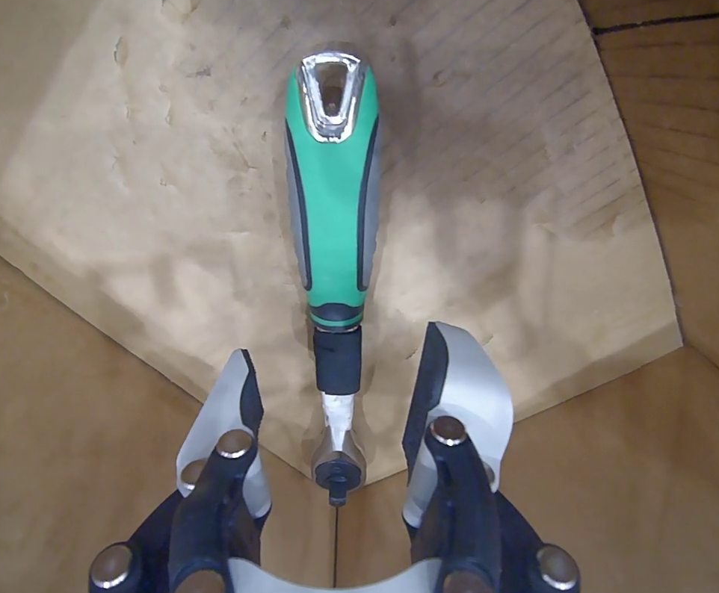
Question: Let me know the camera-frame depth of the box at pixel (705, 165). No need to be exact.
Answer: 0.10 meters.

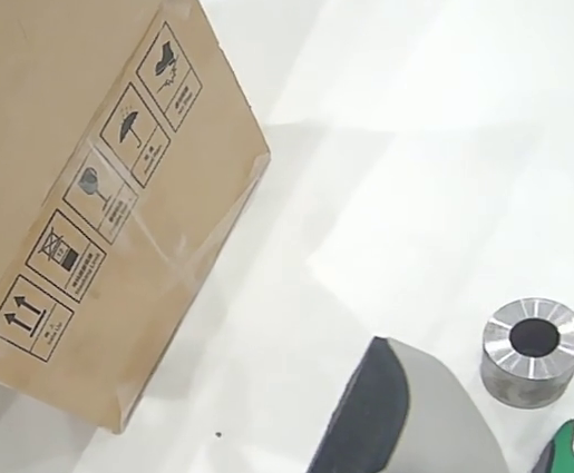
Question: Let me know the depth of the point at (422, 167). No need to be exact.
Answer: 0.39 meters.

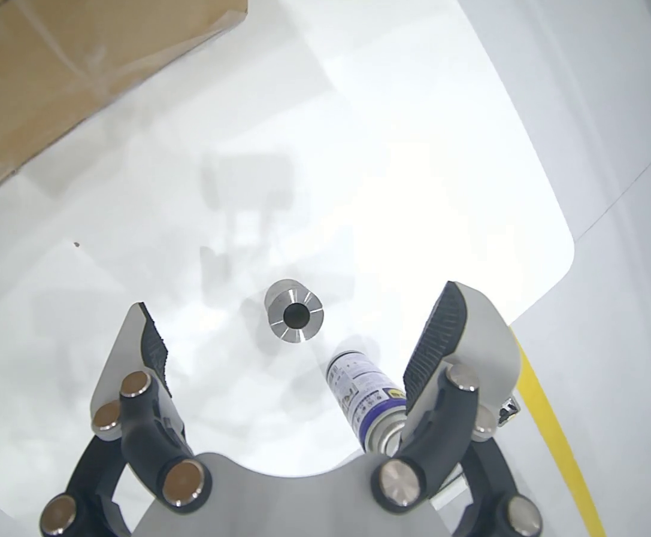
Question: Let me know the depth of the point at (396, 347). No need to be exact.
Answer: 0.27 meters.

